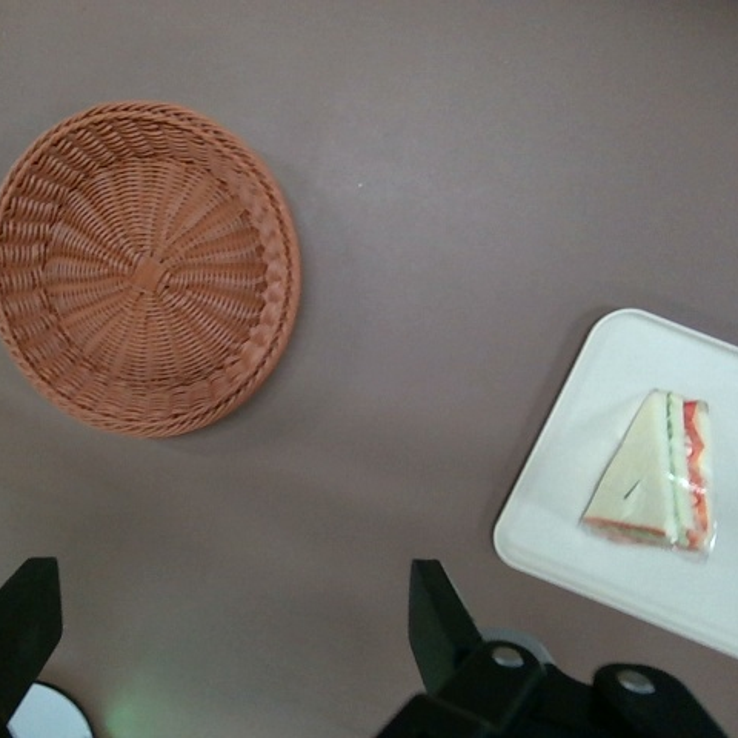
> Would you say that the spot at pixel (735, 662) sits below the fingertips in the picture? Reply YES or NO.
YES.
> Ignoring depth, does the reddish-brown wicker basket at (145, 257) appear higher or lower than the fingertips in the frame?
Higher.
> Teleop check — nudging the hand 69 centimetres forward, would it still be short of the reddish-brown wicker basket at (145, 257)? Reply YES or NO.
NO.
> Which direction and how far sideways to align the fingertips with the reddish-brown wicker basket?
11.5 centimetres to the left.
